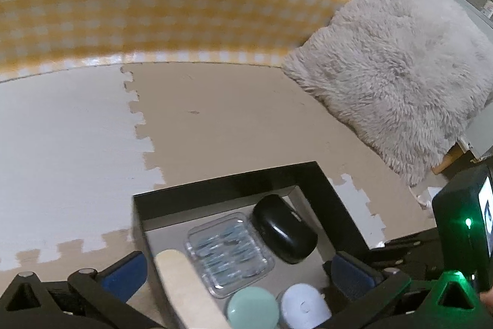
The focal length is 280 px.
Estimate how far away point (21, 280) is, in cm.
7.6
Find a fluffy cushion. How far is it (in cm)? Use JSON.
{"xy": [401, 65], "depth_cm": 38.2}
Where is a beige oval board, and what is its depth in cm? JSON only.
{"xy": [188, 296], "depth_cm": 22.6}
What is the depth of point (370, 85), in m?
0.424
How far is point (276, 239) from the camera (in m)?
0.282
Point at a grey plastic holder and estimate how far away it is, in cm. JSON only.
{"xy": [228, 254], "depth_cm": 26.1}
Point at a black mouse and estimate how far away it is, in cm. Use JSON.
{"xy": [288, 237], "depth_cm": 28.1}
